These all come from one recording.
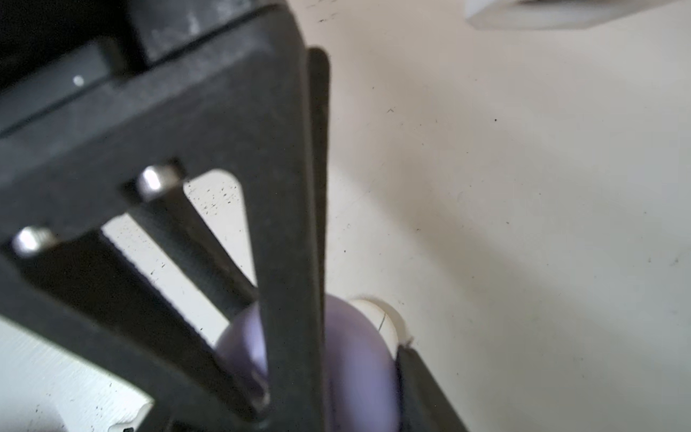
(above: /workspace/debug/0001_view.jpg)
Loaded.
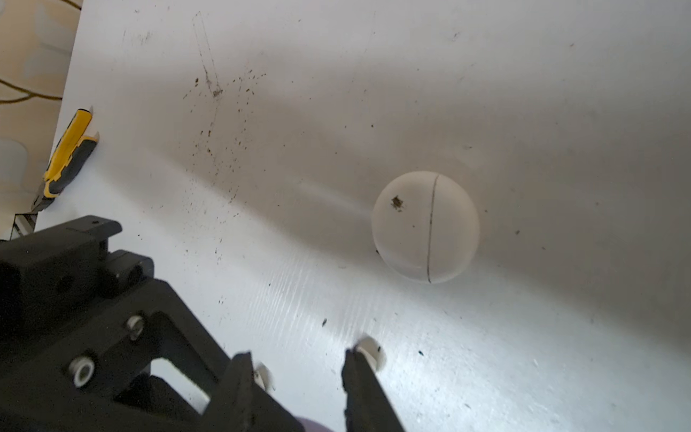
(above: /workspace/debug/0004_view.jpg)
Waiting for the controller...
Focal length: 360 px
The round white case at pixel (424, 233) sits 6.8 inches from the camera.
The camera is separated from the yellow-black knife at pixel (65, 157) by 16.2 inches.
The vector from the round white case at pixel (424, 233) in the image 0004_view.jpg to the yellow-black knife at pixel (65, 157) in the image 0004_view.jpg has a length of 18.3 inches.
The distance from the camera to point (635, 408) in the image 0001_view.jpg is 10.7 inches.
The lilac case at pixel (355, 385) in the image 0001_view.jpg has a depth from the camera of 3.4 inches.
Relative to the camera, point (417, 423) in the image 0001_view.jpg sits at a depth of 3.3 inches.
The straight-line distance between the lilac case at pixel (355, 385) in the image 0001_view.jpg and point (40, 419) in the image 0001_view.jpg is 11.1 inches.
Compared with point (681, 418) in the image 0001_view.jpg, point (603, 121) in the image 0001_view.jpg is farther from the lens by 2.7 inches.
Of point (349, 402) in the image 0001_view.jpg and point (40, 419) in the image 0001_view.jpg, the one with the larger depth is point (40, 419) in the image 0001_view.jpg.
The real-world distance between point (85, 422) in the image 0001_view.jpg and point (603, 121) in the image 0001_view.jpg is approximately 18.3 inches.
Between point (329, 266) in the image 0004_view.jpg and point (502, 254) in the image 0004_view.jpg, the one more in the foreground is point (502, 254) in the image 0004_view.jpg.
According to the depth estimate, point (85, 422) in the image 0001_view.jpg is 9.6 inches from the camera.
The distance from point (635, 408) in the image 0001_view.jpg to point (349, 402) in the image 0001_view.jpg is 10.5 inches.
